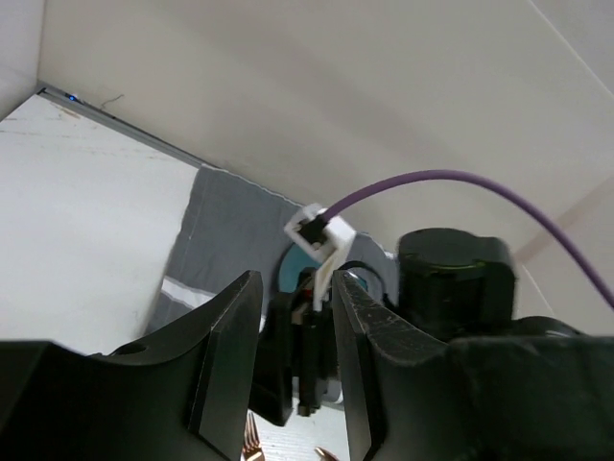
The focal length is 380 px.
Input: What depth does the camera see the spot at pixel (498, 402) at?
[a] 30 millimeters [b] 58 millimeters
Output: a
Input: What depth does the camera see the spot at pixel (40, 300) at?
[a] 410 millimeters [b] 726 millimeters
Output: a
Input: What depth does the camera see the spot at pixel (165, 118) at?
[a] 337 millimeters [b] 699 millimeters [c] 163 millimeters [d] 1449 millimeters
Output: b
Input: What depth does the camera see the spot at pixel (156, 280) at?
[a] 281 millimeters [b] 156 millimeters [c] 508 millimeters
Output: c
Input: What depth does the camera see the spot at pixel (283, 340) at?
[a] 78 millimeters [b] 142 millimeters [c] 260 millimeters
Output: c
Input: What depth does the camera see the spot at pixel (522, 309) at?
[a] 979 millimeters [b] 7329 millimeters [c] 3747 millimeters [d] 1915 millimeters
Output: a
